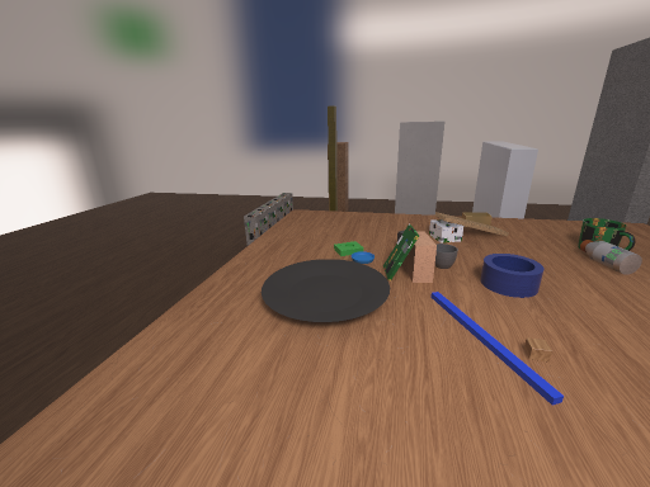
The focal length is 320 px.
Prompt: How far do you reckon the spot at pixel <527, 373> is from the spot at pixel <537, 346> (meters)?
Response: 0.05 meters

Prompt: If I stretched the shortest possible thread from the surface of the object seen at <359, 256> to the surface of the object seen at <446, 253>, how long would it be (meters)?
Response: 0.13 meters

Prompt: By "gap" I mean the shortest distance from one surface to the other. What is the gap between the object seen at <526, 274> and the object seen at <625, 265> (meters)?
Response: 0.20 meters

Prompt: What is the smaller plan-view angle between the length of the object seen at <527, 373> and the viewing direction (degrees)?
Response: 14 degrees

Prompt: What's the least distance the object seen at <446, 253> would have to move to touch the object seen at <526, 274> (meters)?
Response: 0.06 meters

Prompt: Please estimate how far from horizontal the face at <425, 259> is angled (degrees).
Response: 90 degrees

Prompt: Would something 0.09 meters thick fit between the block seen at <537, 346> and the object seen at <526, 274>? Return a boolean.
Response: true

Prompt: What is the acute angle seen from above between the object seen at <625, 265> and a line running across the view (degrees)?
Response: 86 degrees

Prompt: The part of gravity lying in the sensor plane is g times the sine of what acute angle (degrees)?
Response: 69 degrees

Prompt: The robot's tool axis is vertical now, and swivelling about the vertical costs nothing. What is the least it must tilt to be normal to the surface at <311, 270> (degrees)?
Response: 16 degrees

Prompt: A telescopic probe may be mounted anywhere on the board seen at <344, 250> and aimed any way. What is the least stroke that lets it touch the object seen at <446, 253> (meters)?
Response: 0.17 meters

